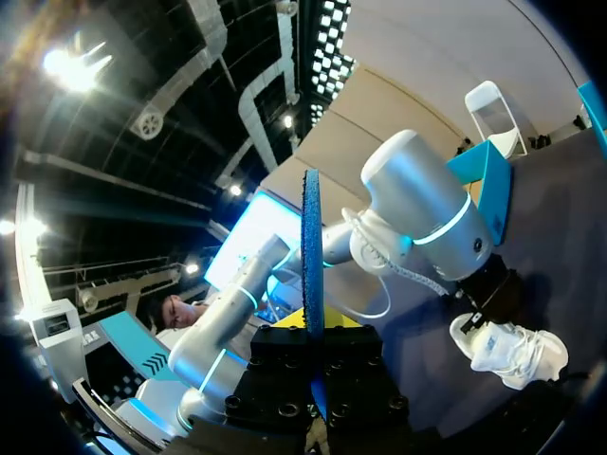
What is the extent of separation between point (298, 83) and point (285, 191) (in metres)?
4.994

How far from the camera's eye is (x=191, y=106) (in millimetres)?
2981

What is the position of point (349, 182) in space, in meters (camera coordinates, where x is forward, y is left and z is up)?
(2.355, -0.392, 0.616)

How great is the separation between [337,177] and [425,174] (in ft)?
7.401

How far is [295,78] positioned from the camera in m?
4.545

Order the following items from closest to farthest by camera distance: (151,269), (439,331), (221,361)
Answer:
(221,361) → (439,331) → (151,269)

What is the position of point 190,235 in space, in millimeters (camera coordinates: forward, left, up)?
(5570, 4132, -78)

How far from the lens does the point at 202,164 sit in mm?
4593

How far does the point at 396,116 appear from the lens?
2.158 m

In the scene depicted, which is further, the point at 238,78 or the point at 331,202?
the point at 238,78

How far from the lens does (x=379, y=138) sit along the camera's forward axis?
2294 mm

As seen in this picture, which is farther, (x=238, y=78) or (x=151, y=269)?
(x=151, y=269)

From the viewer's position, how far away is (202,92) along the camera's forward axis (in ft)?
9.658

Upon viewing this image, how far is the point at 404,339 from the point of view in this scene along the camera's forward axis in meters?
0.541

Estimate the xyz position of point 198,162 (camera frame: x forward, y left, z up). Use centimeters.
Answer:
(443.9, 317.3, 189.2)

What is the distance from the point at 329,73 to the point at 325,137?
335.5 cm

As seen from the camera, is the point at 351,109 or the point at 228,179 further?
the point at 228,179

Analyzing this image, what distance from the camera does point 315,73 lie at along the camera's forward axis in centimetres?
414.4

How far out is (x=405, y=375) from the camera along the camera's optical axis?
42.3 centimetres

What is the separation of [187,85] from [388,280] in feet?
14.312

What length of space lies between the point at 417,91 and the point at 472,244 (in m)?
1.944

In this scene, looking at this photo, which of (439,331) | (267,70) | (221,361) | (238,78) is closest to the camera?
(221,361)

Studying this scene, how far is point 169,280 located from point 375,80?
740.8cm
